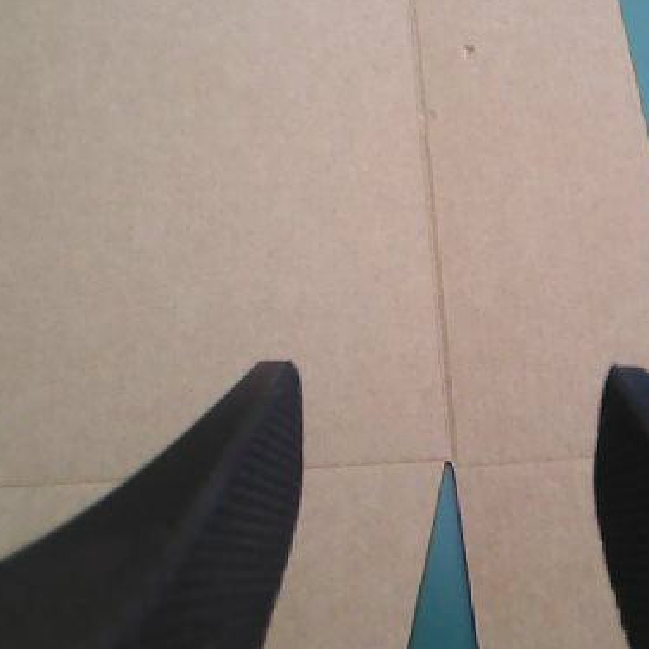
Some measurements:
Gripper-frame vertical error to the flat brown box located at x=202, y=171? Go 4.1 cm down.
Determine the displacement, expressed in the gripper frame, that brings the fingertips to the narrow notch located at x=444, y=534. It's 0.1 cm left, 14.8 cm down and 14.2 cm forward in the gripper's frame.
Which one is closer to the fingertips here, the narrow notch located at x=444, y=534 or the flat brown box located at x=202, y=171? Closer one's the narrow notch.
